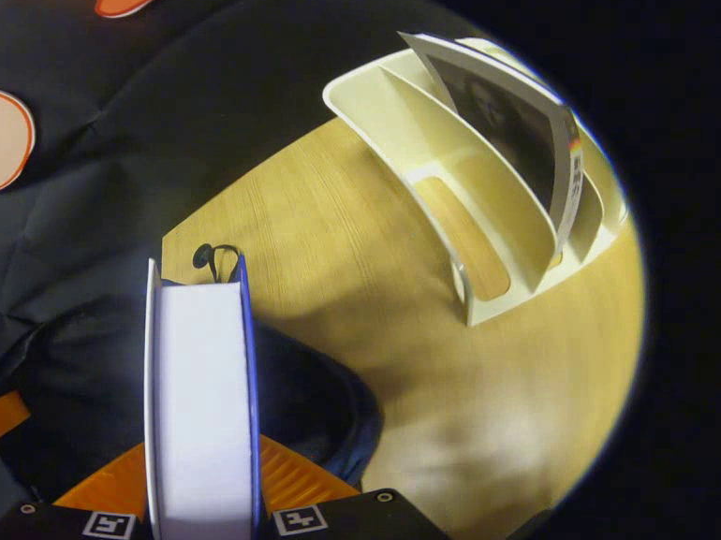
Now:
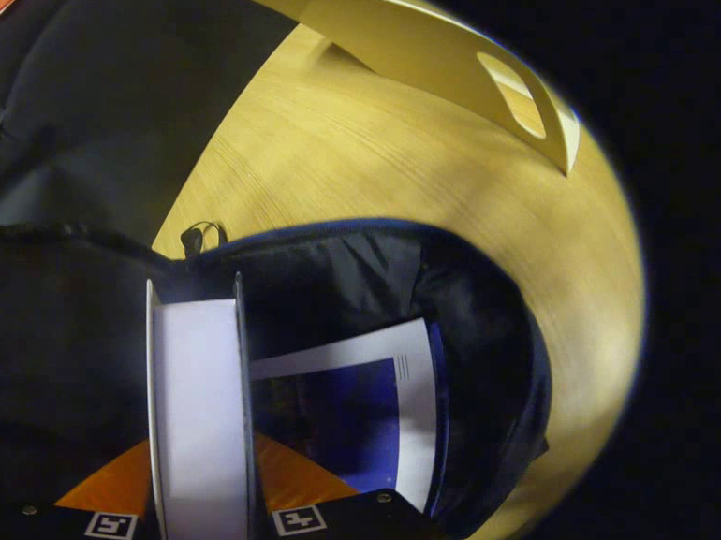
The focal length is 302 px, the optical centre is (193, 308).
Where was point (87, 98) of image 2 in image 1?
[170, 123]
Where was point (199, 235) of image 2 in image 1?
[212, 253]
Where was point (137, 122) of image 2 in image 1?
[198, 150]
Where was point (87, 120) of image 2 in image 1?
[162, 139]
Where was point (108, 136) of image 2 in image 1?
[171, 154]
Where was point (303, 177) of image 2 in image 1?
[301, 247]
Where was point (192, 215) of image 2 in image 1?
[209, 234]
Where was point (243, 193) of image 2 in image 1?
[254, 236]
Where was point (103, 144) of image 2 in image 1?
[164, 159]
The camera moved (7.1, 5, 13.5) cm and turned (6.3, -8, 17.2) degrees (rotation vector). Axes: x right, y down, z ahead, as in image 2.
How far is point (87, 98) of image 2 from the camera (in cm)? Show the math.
In image 1: (170, 123)
Lens distortion: too large to triangulate
Depth ≈ 28.5 cm
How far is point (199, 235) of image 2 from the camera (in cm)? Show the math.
In image 1: (212, 253)
Lens distortion: too large to triangulate
Depth ≈ 45.1 cm
